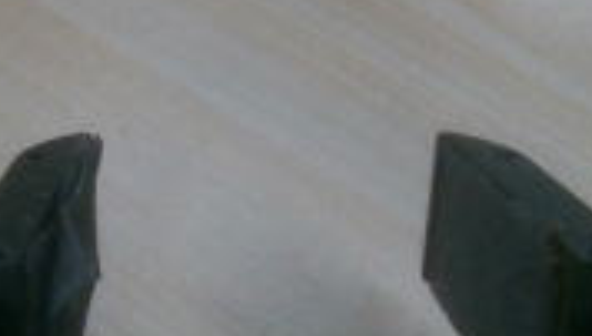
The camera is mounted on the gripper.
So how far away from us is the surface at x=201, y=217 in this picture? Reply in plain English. Looks like 14.1 cm.
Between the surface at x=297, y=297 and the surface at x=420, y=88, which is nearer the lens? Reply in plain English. The surface at x=297, y=297 is nearer.
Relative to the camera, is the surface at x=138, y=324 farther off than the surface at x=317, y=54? No.
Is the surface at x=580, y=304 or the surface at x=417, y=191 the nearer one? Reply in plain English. The surface at x=580, y=304 is closer.
